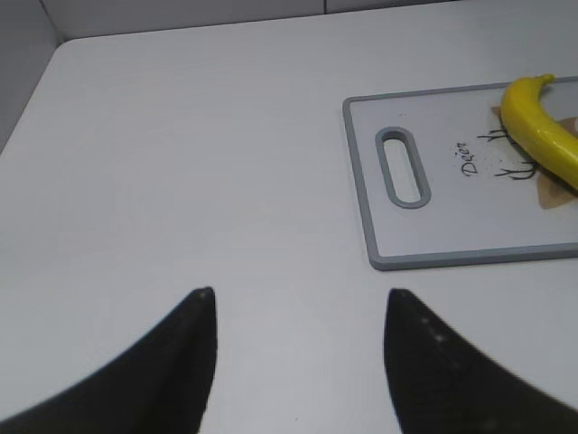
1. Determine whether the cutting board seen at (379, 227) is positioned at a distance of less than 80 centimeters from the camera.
yes
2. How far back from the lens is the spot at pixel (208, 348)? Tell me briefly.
I'd estimate 10.9 centimeters.
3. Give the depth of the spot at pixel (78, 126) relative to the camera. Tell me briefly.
The spot at pixel (78, 126) sits about 52.9 centimeters away.
